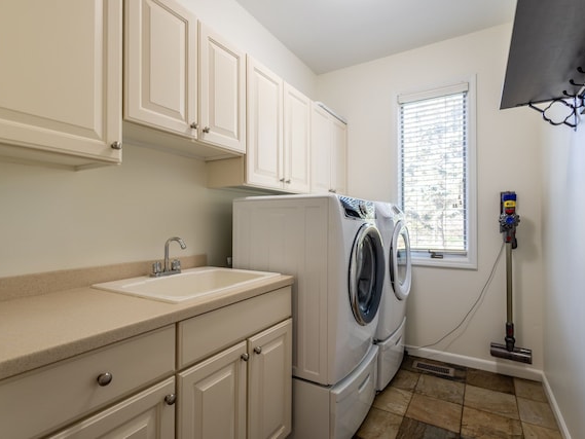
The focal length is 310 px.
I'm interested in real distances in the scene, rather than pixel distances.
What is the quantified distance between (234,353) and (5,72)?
1176mm

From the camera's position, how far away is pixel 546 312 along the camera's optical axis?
6.94 feet

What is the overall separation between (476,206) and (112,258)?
2594mm

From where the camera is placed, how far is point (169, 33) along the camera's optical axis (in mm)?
1397

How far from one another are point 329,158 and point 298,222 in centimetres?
133

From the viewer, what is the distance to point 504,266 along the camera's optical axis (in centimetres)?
239

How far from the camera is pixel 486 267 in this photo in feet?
8.05

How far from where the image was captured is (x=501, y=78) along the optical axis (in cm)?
242

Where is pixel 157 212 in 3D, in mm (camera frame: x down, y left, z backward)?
(-40, 746, -1743)

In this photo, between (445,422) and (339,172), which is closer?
(445,422)

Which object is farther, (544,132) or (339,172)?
(339,172)

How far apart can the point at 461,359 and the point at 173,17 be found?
305 cm

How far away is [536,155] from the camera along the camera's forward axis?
2290mm

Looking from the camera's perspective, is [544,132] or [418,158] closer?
[544,132]

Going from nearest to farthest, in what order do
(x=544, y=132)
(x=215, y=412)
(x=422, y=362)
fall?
1. (x=215, y=412)
2. (x=544, y=132)
3. (x=422, y=362)

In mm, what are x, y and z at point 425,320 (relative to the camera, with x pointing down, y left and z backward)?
(888, -1171, -2678)

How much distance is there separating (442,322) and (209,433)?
85.5 inches

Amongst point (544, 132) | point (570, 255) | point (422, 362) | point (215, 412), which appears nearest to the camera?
point (215, 412)

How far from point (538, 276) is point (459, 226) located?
0.65 m

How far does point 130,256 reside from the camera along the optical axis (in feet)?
5.26

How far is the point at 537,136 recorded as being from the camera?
2.28 metres

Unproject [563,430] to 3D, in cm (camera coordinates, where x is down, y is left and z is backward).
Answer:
(115, -149, -164)

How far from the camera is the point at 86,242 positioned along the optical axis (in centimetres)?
143
